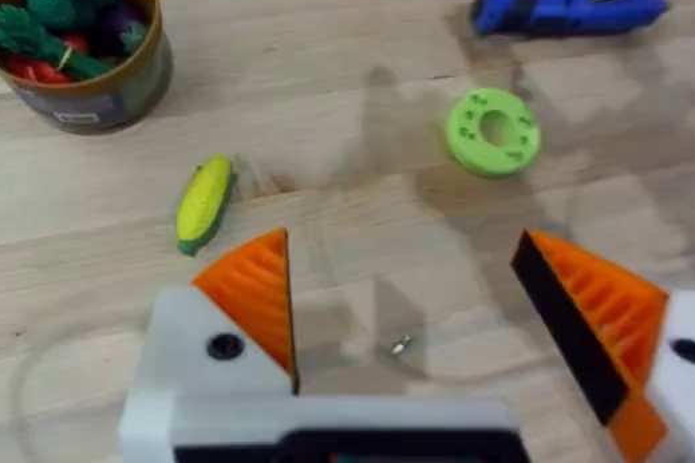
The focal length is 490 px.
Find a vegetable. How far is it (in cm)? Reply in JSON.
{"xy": [202, 202], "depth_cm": 40.3}
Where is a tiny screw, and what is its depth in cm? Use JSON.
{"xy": [401, 344], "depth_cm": 42.6}
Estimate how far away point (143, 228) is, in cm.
42.3
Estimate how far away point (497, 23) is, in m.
0.49
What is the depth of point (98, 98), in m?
0.37
